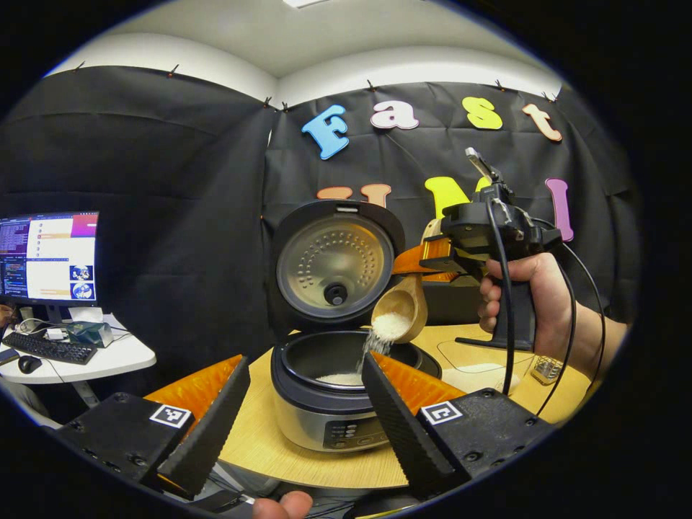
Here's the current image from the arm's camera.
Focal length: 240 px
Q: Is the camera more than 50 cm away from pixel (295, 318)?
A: No.
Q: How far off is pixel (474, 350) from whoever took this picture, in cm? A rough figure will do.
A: Depth: 55 cm.
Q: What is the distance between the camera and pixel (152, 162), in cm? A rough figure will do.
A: It's roughly 52 cm from the lens.
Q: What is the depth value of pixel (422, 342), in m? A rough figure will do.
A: 0.65 m, roughly.
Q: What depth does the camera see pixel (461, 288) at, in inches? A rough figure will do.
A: About 30 in.
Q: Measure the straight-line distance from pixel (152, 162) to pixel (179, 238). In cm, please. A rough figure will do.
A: Somewhere around 36 cm.
